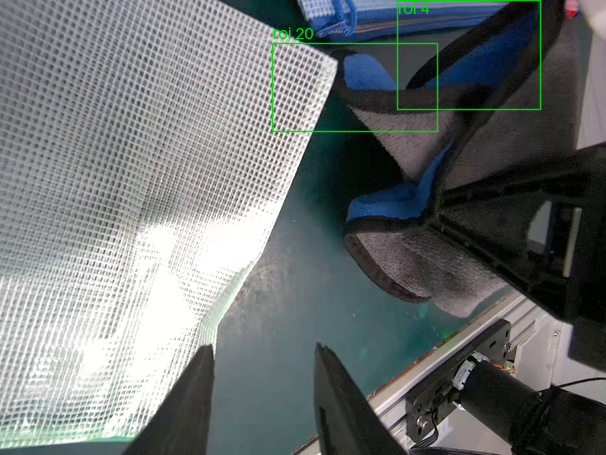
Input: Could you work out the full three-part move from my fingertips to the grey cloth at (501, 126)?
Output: Roughly 8.8 centimetres right, 7.4 centimetres up and 3.9 centimetres forward.
